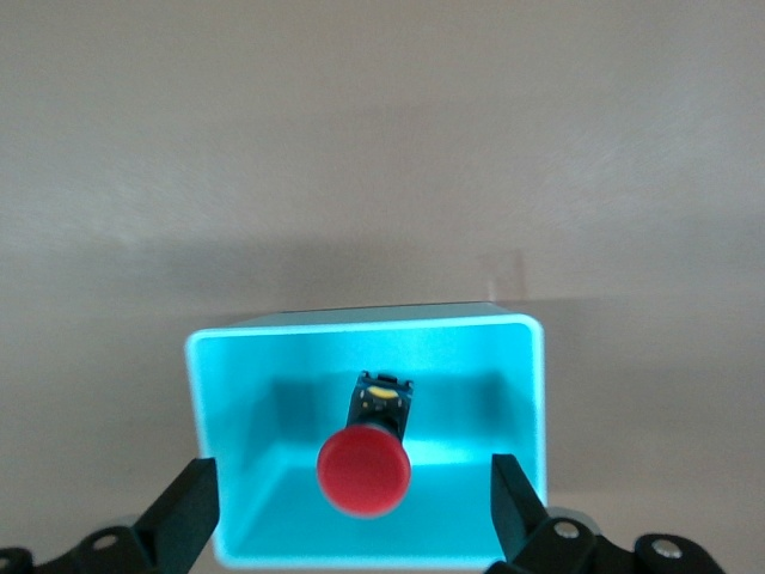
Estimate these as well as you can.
depth at the red button near 362,466	7.1 inches.
wrist-cam gripper alignment to the cyan box near 275,376	2.1 inches left; 0.3 inches up.
sensor-to-cyan box near 275,376 distance	10.3 inches.
